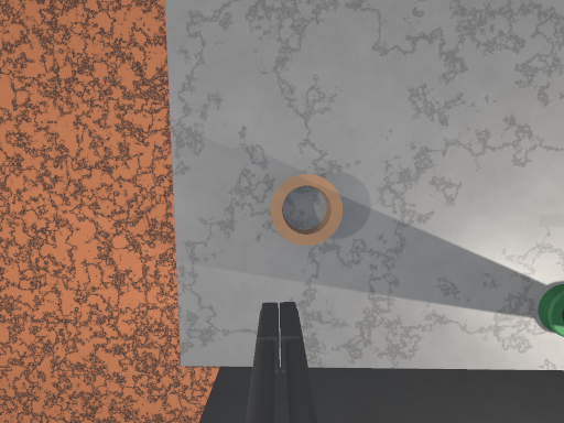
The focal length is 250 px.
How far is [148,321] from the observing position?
4.451ft

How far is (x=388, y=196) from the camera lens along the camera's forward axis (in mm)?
436

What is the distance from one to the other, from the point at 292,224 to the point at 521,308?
0.430 m

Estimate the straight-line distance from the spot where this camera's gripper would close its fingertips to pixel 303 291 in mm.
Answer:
326

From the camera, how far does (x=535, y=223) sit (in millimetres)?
434

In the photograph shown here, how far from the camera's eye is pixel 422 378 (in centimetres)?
73.0

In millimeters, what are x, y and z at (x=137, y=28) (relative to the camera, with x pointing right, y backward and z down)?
(-699, -1228, -885)

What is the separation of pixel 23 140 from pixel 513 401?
2175 millimetres

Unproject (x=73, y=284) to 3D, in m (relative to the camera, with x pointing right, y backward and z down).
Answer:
(-1.107, -1.350, 0.388)

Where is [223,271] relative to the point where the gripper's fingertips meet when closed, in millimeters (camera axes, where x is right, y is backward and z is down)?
(-104, -313, 49)

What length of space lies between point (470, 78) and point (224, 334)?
0.608 metres

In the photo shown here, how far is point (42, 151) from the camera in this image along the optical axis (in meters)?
1.292

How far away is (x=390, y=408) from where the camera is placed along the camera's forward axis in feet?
2.072

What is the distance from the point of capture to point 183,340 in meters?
0.469

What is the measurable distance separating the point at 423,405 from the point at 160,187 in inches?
51.99

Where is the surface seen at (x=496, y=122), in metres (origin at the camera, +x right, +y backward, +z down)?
(0.355, -0.421, -0.147)

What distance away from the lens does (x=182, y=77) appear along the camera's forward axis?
0.428 meters

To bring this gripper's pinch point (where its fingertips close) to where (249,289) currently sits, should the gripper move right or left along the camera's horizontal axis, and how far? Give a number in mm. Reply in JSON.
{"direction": "left", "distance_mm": 57}

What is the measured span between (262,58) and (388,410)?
0.823 m

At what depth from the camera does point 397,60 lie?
16.41 inches

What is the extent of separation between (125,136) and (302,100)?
1.196 m

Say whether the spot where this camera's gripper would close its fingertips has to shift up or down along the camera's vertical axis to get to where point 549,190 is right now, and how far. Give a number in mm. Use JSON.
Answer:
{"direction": "up", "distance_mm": 95}
